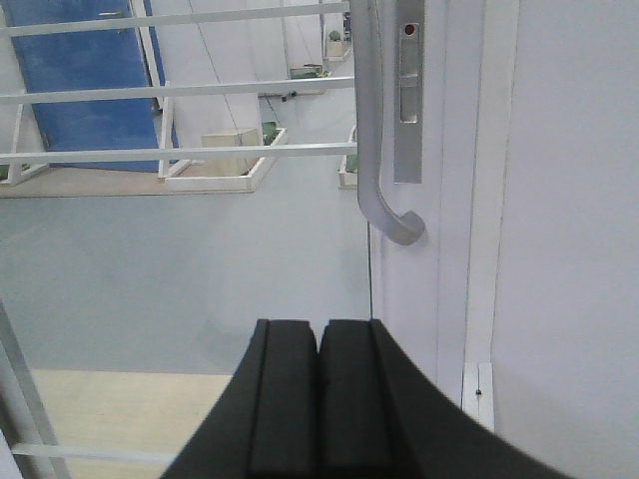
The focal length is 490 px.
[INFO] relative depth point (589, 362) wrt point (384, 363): 48.8cm
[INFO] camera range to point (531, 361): 59.1cm
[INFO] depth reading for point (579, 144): 48.1cm
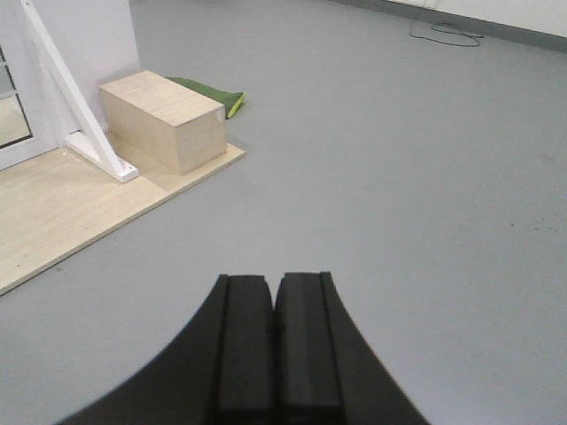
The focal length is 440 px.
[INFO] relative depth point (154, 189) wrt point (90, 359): 51.2cm
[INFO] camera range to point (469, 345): 109.9cm
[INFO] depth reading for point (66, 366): 104.2cm
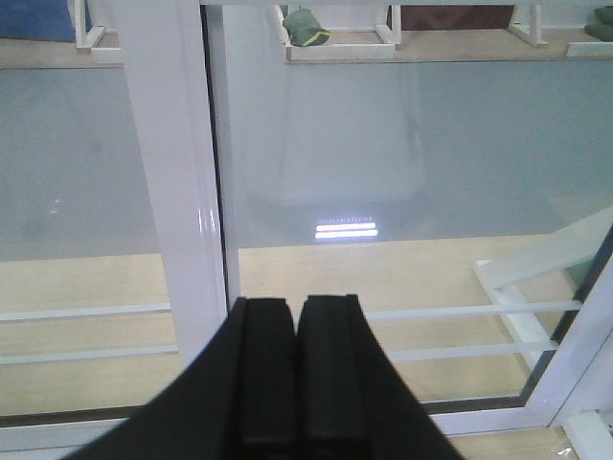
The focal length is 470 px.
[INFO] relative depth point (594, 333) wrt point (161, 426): 75.5cm
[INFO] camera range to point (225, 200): 58.7cm
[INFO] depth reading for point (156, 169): 53.5cm
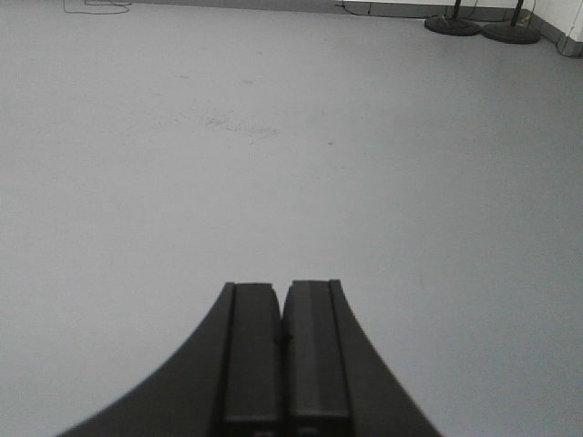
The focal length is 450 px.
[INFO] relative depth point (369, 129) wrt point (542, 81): -51.7cm
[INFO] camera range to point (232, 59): 258.7cm
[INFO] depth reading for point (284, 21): 324.3cm
